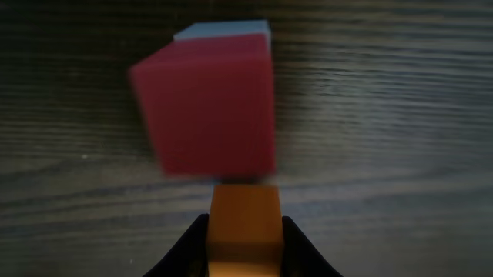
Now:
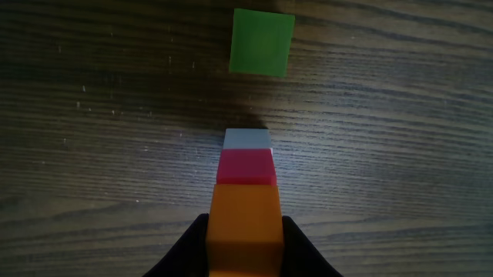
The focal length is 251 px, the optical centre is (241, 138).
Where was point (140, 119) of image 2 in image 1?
[52, 18]
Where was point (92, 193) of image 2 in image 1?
[19, 148]
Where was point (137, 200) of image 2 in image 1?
[84, 155]
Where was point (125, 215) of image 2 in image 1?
[73, 178]
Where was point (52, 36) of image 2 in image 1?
out of view
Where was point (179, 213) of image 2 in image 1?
[145, 172]
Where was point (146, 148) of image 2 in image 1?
[75, 72]
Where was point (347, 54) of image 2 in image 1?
out of view
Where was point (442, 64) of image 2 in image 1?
out of view
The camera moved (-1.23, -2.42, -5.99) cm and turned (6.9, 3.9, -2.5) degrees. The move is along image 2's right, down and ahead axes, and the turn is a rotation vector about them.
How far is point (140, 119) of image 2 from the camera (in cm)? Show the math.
Same point in image 1: (52, 18)
Lens distortion: small
With the camera's turn undone = (52, 18) rotated by (-6.9, -3.9, 2.5) degrees = (40, 40)
Shift in x = 40 - 140 = -100 px
Pixels from centre = 40 - 241 = -201 px
Depth = (focal length * move right - pixels from centre * move ahead) / shift = (251 * (-1.23) - (-201) * (-5.99)) / (-100) = (-308.73 - 1203.99) / (-100) = -1512.72 / (-100) = 15.1 cm
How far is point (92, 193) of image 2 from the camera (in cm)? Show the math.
Same point in image 1: (19, 148)
Lens distortion: small
With the camera's turn undone = (19, 148) rotated by (-6.9, -3.9, 2.5) degrees = (-17, 169)
Shift in x = -17 - 92 = -109 px
Pixels from centre = -17 - 241 = -258 px
Depth = (focal length * move right - pixels from centre * move ahead) / shift = (251 * (-1.23) - (-258) * (-5.99)) / (-109) = (-308.73 - 1545.42) / (-109) = -1854.15 / (-109) = 17.0 cm
